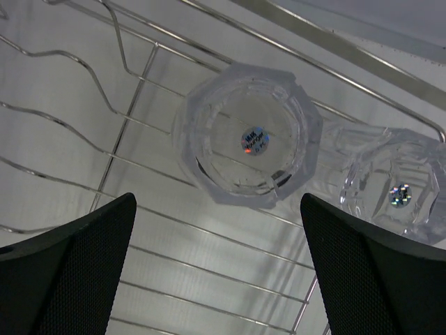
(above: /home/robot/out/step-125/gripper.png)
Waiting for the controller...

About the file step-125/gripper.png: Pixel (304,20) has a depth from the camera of twenty-three centimetres.
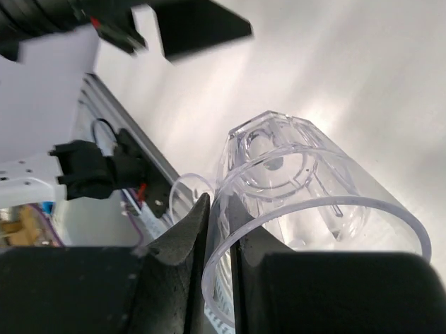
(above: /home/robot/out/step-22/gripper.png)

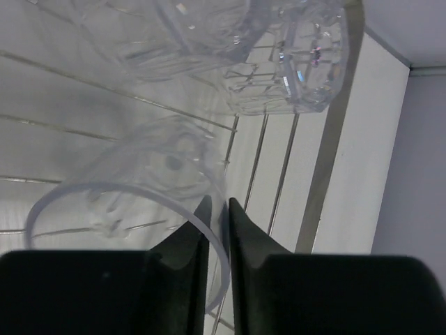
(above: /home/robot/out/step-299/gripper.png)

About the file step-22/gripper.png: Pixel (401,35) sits twenty-four centimetres from the camera.
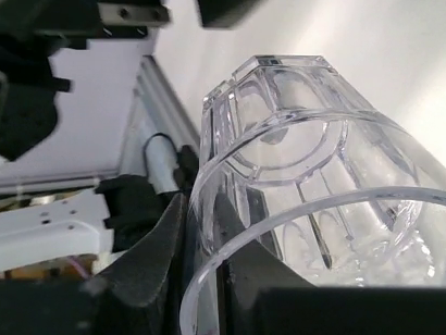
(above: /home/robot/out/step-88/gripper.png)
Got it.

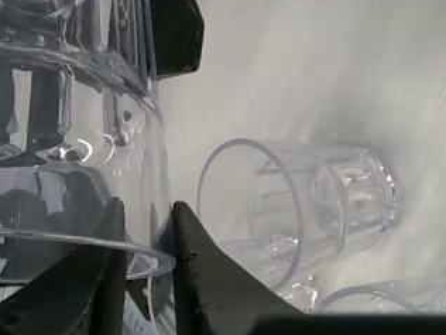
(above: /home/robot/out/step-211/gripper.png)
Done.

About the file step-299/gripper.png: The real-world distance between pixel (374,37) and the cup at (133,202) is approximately fifty centimetres.
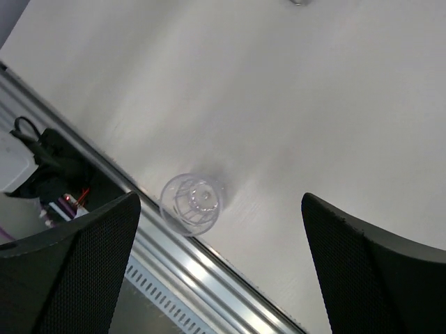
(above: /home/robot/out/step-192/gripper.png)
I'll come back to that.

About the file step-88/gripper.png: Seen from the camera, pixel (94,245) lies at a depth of forty-seven centimetres.
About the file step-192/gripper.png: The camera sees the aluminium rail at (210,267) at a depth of forty-four centimetres.
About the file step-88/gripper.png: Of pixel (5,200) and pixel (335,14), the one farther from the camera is pixel (5,200).
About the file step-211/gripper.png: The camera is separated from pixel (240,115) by forty-three centimetres.
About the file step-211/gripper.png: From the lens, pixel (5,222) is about ten centimetres away.
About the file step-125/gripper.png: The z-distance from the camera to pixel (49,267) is eight centimetres.
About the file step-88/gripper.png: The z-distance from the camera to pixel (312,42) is thirty-nine centimetres.
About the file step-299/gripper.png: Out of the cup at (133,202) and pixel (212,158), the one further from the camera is pixel (212,158).
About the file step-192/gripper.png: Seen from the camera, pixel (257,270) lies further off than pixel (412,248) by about thirty-five centimetres.
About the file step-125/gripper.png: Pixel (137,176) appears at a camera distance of twenty-three centimetres.
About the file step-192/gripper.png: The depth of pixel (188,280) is forty-five centimetres.
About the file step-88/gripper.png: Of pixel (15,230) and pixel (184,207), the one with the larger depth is pixel (15,230).
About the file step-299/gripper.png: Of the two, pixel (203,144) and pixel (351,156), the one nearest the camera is pixel (203,144).
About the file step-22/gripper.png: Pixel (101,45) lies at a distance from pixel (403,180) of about sixty-two centimetres.
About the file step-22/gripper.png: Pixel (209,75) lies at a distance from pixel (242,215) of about thirty-two centimetres.
